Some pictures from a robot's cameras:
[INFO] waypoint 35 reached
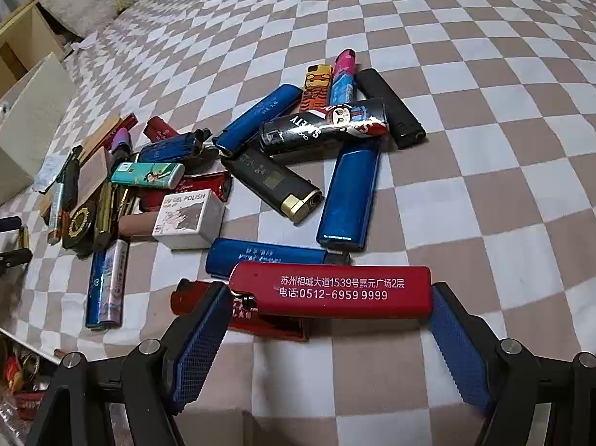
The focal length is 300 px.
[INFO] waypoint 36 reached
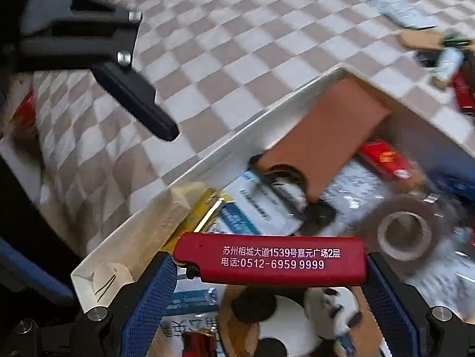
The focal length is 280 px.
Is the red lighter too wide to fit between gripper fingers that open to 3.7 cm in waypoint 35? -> no
